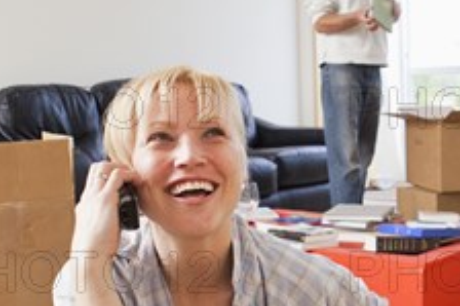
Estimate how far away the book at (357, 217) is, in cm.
322.9
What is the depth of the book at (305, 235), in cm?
302.3
